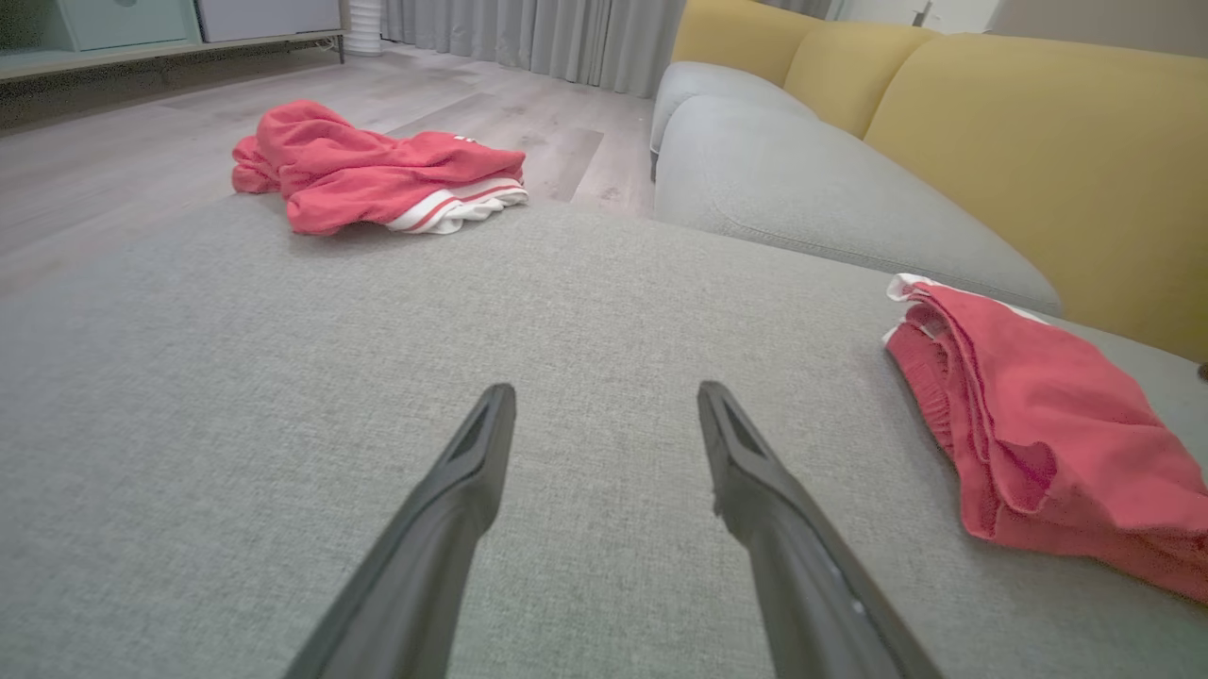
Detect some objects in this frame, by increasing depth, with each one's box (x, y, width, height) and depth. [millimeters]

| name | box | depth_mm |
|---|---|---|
| red folded garment | [886, 274, 322, 330] | 175 |
| red folded garment | [232, 101, 296, 135] | 308 |
| yellow and gray sofa | [651, 0, 557, 360] | 719 |
| gray curtain | [383, 0, 301, 97] | 3173 |

